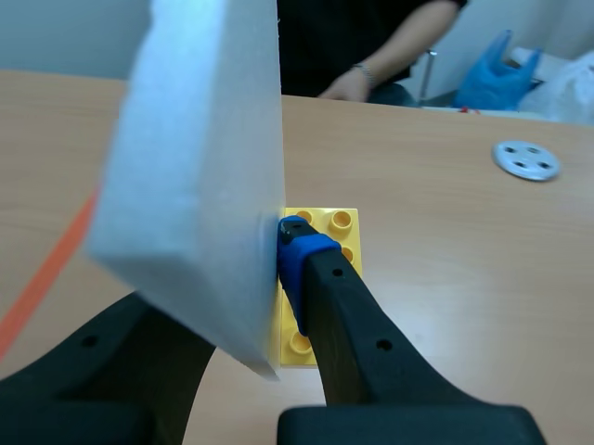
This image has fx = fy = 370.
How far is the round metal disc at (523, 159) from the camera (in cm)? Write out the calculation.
True size ~ 8.0 cm
Endpoints: (493, 152), (559, 169)
Apparent size = sqrt((559 - 493)**2 + (169 - 152)**2) = 68 px
Distance from the camera = focal length * true size / apparent size = 370 * 8.0 / 68 = 43.5 cm
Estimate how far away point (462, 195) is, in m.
0.407
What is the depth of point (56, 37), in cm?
83.5
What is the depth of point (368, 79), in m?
0.691
